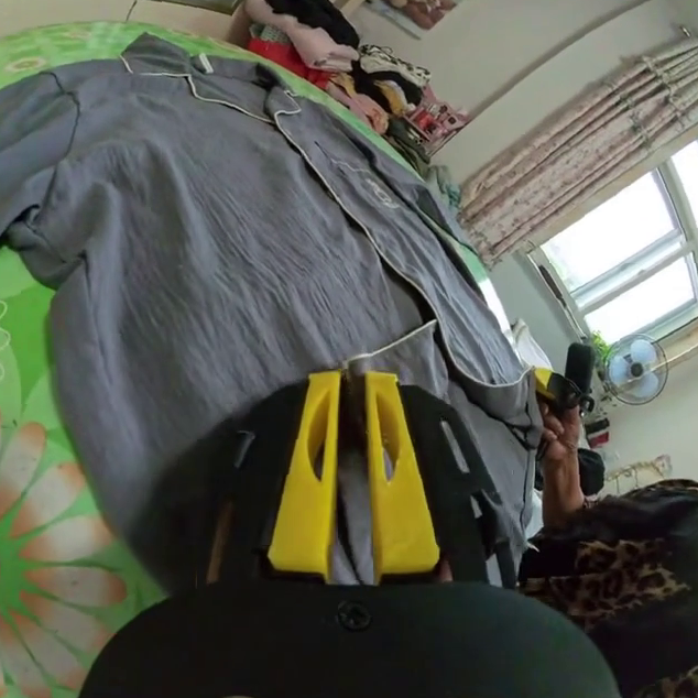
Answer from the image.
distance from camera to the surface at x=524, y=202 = 65.7 inches
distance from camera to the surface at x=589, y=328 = 96.1 inches
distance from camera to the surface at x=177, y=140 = 8.4 inches
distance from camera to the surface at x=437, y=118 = 67.2 inches
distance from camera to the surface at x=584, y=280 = 92.2 inches
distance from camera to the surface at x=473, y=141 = 66.4 inches
